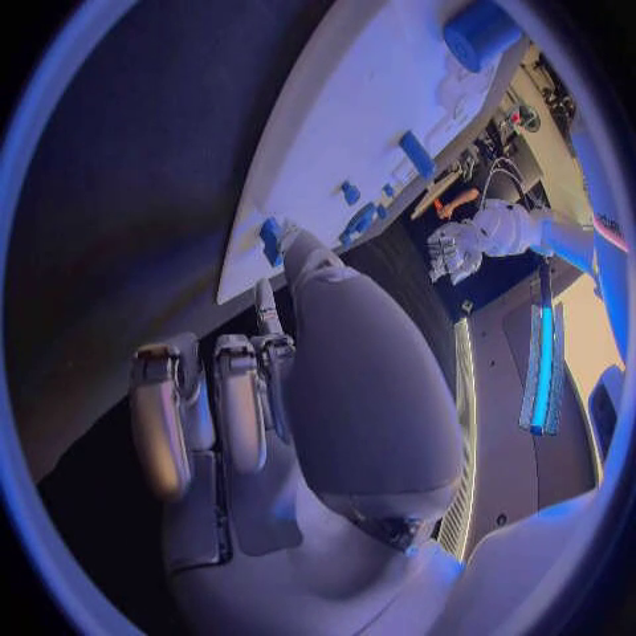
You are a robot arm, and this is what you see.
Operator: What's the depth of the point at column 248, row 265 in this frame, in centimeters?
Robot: Approximately 16.0 centimeters.
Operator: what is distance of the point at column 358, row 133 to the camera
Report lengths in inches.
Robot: Approximately 3.2 inches.
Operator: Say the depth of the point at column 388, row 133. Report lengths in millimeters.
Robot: Approximately 97 millimeters.
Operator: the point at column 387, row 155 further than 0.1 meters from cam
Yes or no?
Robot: Yes.
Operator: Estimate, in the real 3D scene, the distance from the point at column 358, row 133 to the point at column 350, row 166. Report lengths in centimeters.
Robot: Approximately 2.9 centimeters.
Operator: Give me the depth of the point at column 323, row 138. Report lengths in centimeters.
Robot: Approximately 7.2 centimeters.
